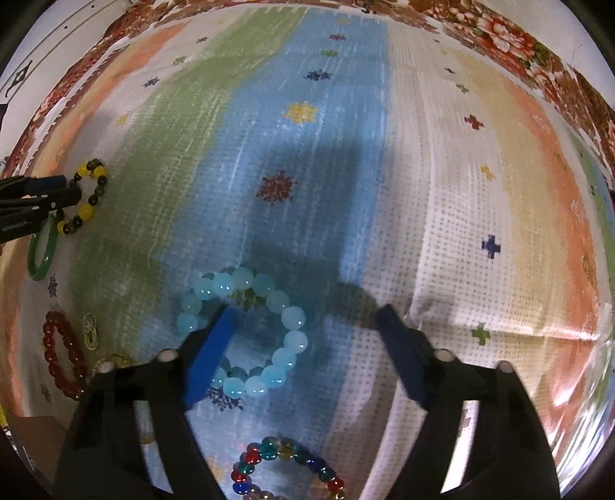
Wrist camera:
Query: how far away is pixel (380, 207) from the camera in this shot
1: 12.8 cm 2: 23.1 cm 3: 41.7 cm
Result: 1
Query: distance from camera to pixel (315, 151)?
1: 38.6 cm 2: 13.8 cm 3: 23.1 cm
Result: 2
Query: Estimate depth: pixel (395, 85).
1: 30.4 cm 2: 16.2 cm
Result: 2
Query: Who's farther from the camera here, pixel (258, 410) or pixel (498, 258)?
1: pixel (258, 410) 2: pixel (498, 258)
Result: 2
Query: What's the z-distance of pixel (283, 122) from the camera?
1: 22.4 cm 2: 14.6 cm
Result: 2
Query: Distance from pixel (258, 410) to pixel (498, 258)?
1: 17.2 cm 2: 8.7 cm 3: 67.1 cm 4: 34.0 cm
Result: 1
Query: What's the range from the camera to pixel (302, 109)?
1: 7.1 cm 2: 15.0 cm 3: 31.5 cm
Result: 2
